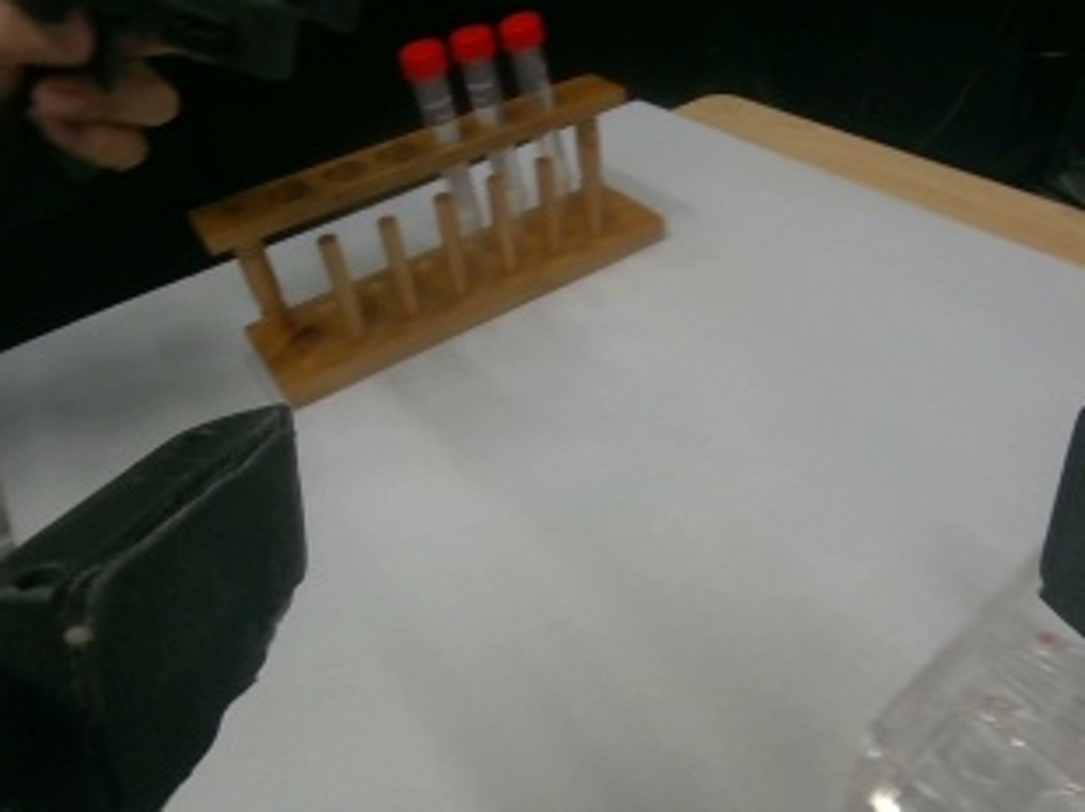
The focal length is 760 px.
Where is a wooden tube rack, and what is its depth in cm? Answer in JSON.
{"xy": [334, 337], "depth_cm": 39.3}
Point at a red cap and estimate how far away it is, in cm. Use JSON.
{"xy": [421, 54], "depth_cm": 36.2}
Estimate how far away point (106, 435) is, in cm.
37.2
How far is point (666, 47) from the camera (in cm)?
137.3
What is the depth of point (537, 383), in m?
0.38
